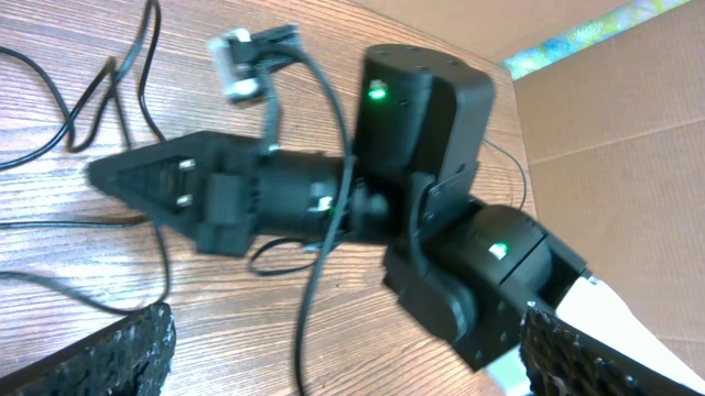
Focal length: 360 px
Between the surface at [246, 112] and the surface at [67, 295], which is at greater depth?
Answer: The surface at [246, 112] lies farther out.
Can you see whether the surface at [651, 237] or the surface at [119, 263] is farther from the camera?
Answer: It would be the surface at [651, 237].
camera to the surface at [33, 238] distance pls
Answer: The surface at [33, 238] sits about 292 mm away.
